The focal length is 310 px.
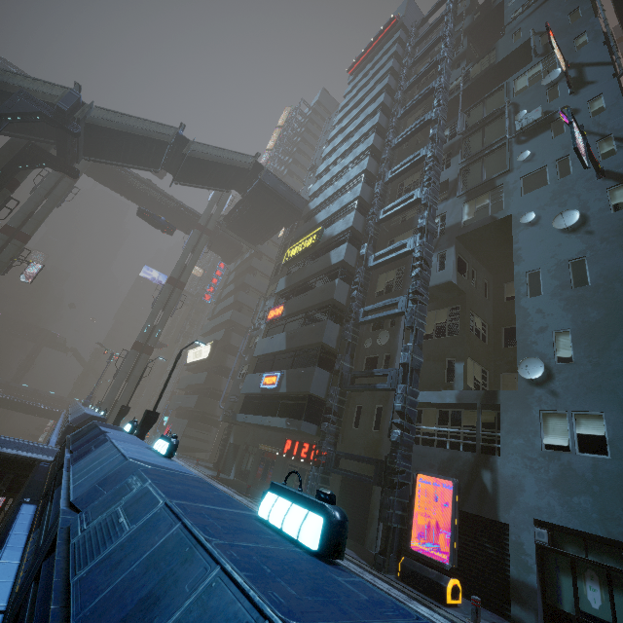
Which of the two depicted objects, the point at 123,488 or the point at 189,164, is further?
the point at 189,164

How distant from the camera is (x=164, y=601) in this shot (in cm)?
206

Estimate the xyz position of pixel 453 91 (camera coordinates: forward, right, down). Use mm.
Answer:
(25719, 11694, -18204)

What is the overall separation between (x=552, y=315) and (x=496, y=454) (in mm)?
5803

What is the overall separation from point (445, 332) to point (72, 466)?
16.8 m

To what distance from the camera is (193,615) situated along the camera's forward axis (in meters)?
1.84

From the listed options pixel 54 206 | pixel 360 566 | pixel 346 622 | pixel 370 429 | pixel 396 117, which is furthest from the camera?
pixel 54 206

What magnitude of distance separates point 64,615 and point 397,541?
38.0ft

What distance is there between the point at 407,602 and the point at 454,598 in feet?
5.43

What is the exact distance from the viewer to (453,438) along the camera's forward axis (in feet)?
45.5

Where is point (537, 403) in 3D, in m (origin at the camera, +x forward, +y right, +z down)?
(11.12, 8.08, 3.28)

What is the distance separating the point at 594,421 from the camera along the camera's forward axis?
32.2 feet

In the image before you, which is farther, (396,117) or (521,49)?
(396,117)

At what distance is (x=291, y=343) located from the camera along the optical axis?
830 inches

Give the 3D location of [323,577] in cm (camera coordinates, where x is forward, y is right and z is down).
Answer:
(234, 9, 200)

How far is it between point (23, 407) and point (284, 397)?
60269 mm

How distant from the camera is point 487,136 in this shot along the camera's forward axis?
1988cm

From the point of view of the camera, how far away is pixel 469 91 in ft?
79.8

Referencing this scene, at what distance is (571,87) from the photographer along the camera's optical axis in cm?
1608

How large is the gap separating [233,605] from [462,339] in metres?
16.7

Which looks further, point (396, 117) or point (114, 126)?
point (396, 117)

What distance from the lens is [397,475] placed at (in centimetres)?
1177

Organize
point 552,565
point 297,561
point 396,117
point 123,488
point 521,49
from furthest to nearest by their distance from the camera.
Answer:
point 396,117 → point 521,49 → point 552,565 → point 123,488 → point 297,561
